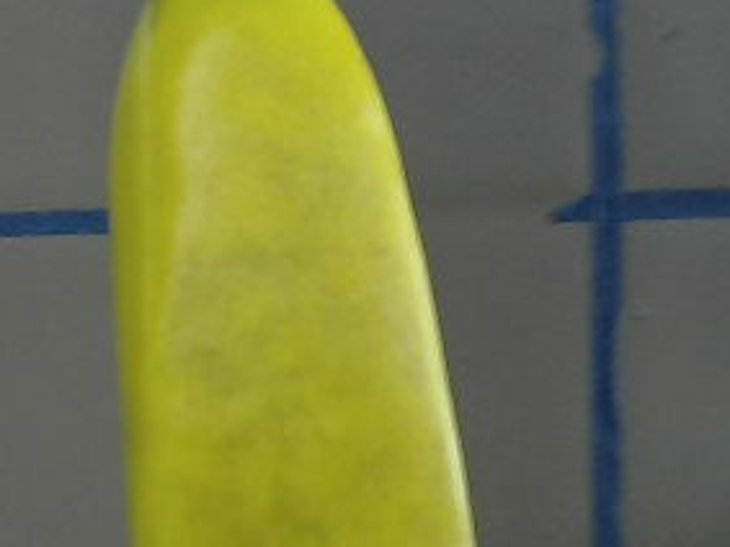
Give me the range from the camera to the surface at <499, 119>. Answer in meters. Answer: 0.433
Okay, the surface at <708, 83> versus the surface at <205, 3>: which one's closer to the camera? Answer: surface at <205, 3>
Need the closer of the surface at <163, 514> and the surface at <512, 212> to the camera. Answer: surface at <163, 514>
